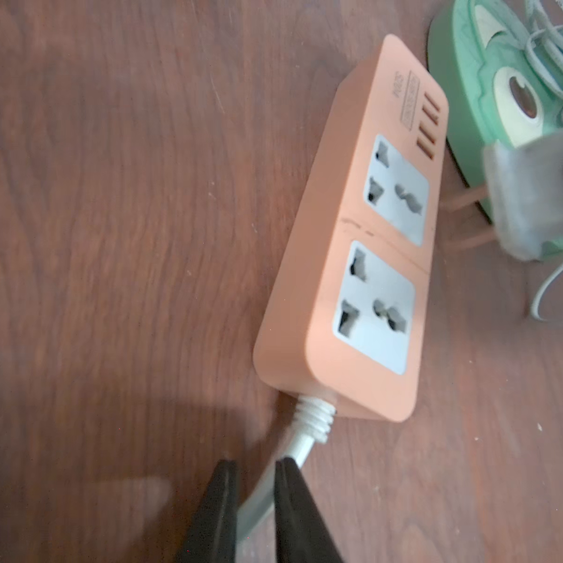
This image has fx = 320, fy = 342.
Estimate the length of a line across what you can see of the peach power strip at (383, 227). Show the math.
Actual size ~ 5.5 cm
Edge pixels: (296, 216), (434, 234)
Size in the image = sqrt((434 - 296)**2 + (234 - 216)**2) = 139 px
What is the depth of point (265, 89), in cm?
13.5
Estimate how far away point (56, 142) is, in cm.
9.1
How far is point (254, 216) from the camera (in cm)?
12.0
